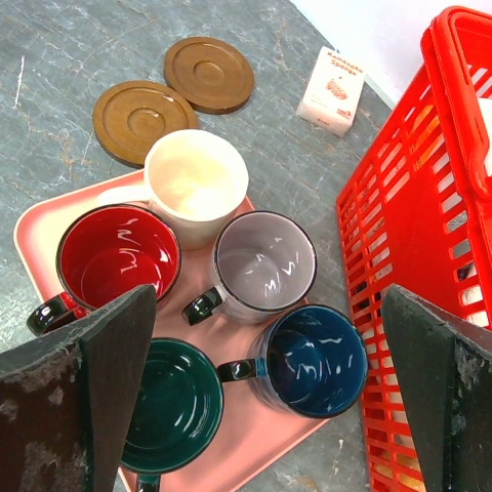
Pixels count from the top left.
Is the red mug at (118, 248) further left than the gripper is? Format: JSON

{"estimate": true}

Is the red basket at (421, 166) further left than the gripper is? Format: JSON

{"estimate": false}

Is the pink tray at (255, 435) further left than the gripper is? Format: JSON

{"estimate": true}

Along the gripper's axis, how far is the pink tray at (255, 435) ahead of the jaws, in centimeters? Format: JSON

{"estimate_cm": 1.8}

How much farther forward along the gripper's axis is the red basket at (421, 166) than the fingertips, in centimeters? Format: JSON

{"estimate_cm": 15.7}

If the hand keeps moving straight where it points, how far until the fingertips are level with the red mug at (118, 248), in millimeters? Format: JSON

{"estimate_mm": 146}

